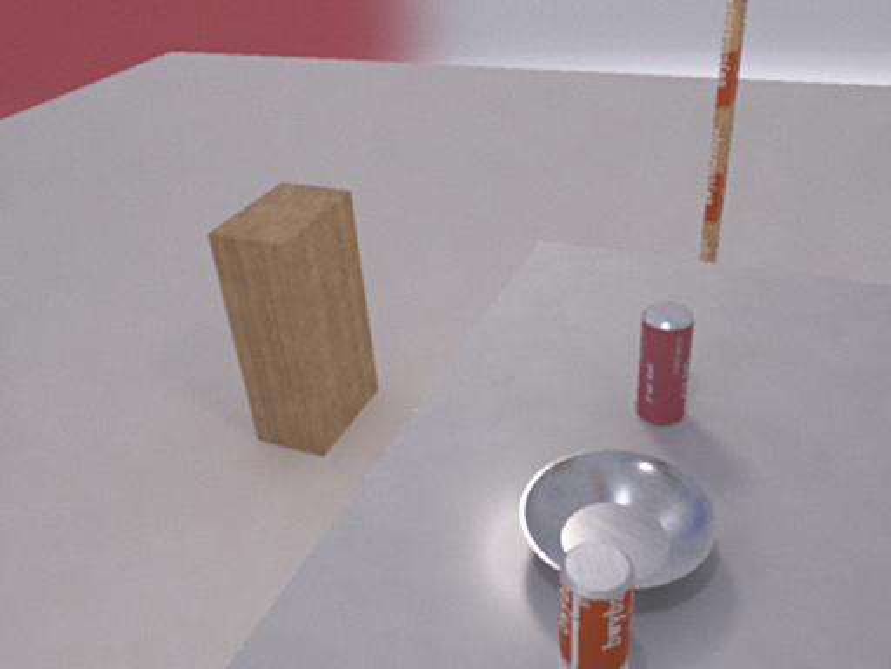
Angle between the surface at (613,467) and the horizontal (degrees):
46 deg
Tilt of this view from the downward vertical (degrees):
58 deg
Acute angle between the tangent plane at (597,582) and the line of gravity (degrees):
88 deg
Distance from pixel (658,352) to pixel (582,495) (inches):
6.8 inches
